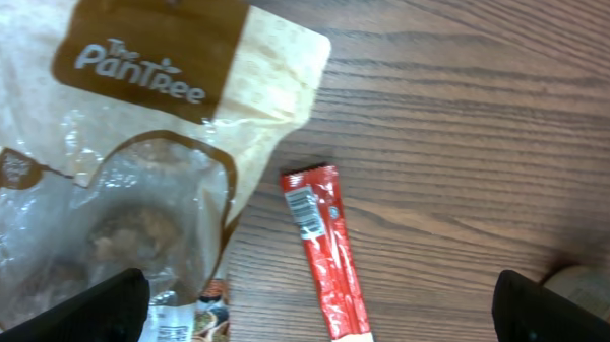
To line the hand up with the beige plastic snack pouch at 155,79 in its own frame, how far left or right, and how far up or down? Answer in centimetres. Left by 7.2 centimetres, then up by 4.4 centimetres
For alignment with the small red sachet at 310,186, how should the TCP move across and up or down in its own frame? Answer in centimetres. Left by 0.3 centimetres, then down by 2.2 centimetres
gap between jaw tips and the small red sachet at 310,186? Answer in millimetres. 104 millimetres
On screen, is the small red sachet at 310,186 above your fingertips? Yes
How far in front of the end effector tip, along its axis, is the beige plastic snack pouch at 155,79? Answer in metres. 0.079 metres
